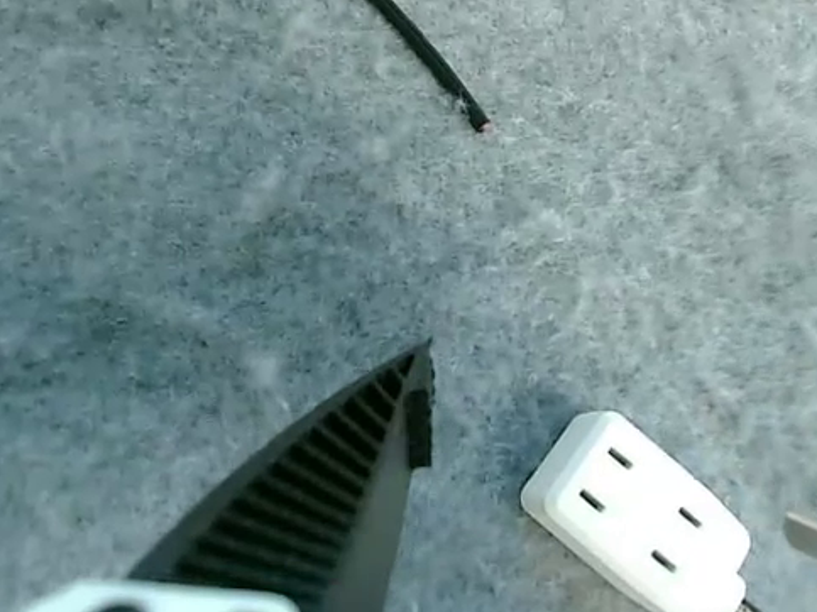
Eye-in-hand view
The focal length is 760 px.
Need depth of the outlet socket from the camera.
The camera sees the outlet socket at a depth of 133 millimeters.
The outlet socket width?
From the image, the width of the outlet socket is estimated at 23 millimeters.
